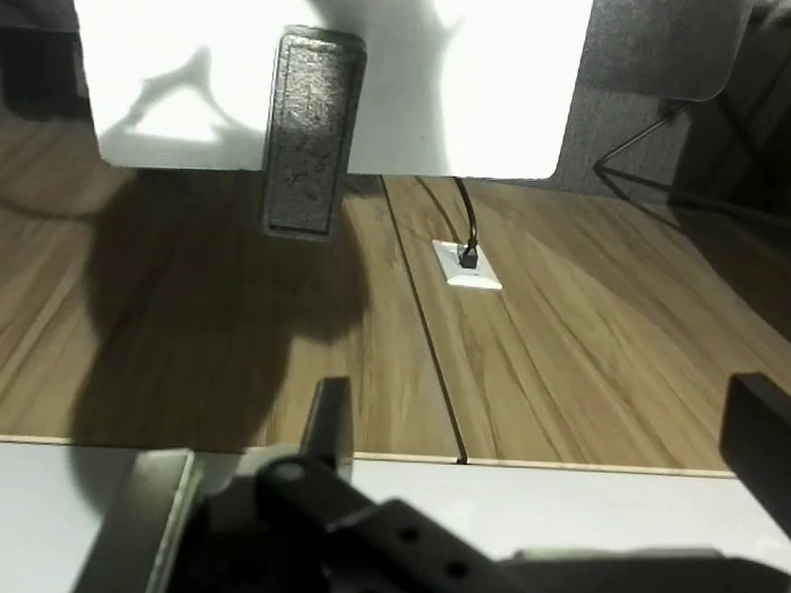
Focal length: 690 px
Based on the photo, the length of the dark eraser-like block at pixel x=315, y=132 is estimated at 0.126 m.
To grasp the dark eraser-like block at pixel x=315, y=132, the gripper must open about 0.051 m.
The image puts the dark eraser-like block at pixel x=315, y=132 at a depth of 0.420 m.
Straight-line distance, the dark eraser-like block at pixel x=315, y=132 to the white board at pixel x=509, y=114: 0.127 m.
